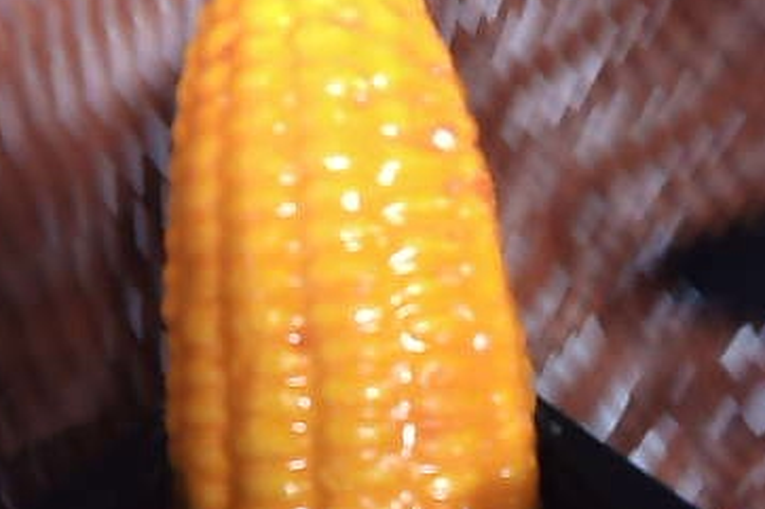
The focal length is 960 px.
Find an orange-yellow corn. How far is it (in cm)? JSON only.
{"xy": [341, 366], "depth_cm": 10.4}
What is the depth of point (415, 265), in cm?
10.9
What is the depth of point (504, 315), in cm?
11.7
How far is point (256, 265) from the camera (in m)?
0.11
